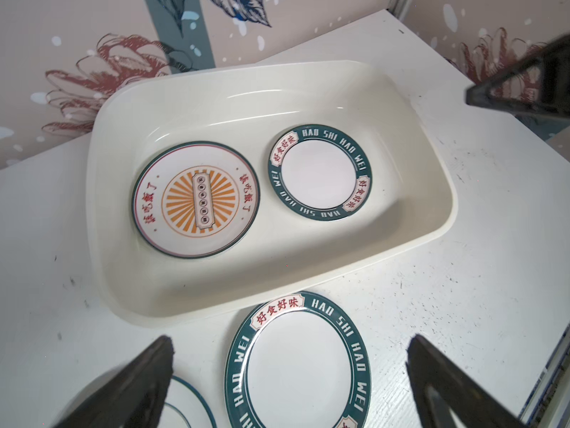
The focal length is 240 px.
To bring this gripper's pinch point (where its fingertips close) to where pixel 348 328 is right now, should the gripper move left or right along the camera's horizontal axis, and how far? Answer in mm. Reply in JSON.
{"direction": "right", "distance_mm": 85}

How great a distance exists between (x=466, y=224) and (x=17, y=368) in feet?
2.170

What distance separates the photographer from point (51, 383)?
286mm

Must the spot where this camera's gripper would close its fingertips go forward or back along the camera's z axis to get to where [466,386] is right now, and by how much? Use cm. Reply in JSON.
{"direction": "back", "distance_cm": 2.7}

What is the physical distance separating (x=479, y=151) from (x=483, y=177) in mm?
59

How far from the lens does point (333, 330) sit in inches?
12.96

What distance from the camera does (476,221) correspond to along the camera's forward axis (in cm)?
42.6

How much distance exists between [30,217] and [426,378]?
1.622ft

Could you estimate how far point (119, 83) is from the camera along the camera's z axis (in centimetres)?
40.5

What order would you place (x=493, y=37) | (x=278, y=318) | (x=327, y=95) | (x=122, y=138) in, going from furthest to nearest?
(x=493, y=37), (x=327, y=95), (x=122, y=138), (x=278, y=318)

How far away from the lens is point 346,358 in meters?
0.318

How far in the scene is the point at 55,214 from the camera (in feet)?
1.168

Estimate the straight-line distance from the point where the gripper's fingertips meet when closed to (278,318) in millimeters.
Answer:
247

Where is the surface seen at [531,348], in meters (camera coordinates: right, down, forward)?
(0.365, 0.186, 0.354)

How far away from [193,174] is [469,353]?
0.474 meters

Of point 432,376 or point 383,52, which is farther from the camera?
point 383,52

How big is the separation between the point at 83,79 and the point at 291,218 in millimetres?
378

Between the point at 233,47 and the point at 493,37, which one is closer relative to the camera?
the point at 233,47

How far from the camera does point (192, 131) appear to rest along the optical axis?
1.384 feet

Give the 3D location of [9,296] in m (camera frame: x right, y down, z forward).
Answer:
(-0.350, 0.098, 0.313)

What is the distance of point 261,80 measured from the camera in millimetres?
409

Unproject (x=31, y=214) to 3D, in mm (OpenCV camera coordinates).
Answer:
(-365, 1, 352)

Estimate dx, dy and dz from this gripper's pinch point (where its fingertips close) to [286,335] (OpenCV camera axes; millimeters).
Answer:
(1, 101, 227)

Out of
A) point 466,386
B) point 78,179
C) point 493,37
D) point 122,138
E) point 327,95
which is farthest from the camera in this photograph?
point 493,37

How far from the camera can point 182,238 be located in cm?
34.0

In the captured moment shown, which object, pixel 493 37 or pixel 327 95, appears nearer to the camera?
pixel 327 95

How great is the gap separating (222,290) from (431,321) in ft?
1.002
